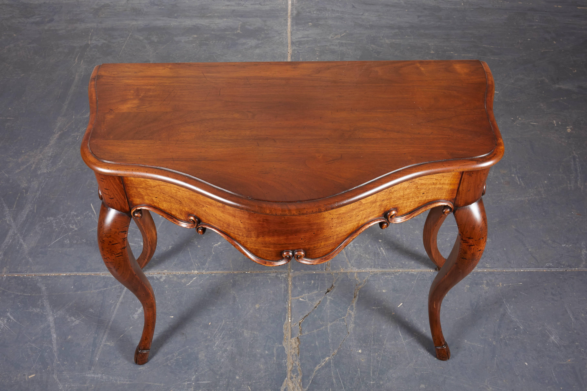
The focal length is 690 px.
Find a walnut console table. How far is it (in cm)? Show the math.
Position in the image: (292, 160)
Endpoints: (87, 163), (501, 157)
Span in the image = sqrt((501 - 87)^2 + (163 - 157)^2) = 414 px
Actual span ≈ 106.0 cm
Depth = focal length * actual span / span in the image = 690 * 106.0 / 414 = 176.7 cm
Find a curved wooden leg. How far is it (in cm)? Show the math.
Position in the image: (126, 271)
Endpoints: (102, 203), (146, 361)
Span in the image = sqrt((146 - 102)^2 + (361 - 203)^2) = 164 px
Actual span ≈ 45.1 cm
Depth = focal length * actual span / span in the image = 690 * 45.1 / 164 = 189.8 cm
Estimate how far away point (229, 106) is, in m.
1.85
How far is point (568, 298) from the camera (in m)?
2.43
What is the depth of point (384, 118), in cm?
181.5
